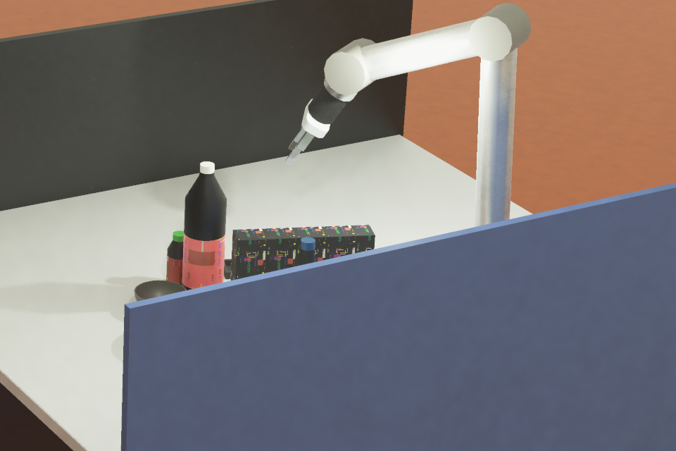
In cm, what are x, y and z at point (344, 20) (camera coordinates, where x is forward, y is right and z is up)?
(594.3, 1.6, 49.9)

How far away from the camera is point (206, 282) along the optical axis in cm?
517.3

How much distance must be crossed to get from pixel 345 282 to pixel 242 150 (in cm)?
138.9

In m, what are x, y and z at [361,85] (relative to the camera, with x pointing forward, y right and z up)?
(5.207, 0.050, 0.298)

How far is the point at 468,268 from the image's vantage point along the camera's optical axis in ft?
15.567

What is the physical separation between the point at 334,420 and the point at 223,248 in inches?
24.51

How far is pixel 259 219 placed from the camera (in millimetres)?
5637

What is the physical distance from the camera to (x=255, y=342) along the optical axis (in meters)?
4.513

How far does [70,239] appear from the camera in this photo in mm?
5473

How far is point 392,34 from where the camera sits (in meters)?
6.043

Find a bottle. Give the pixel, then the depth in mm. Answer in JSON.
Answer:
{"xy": [204, 231], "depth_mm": 5124}

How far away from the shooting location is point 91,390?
482.4 centimetres

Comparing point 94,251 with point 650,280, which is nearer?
point 650,280

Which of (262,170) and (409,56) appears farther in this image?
(262,170)

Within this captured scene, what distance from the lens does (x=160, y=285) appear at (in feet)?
17.070

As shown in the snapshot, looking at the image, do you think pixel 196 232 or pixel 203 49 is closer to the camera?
pixel 196 232

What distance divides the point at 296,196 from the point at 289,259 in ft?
2.229

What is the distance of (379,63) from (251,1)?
0.690m
